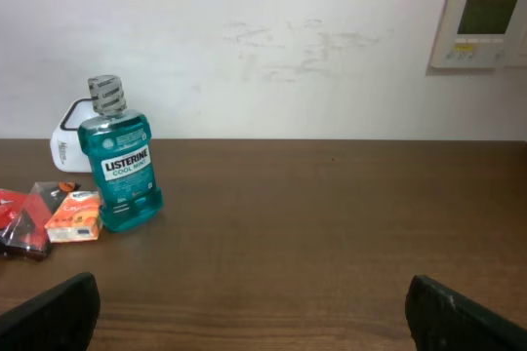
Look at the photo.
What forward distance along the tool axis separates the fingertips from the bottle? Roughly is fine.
about 24 centimetres
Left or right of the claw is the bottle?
left
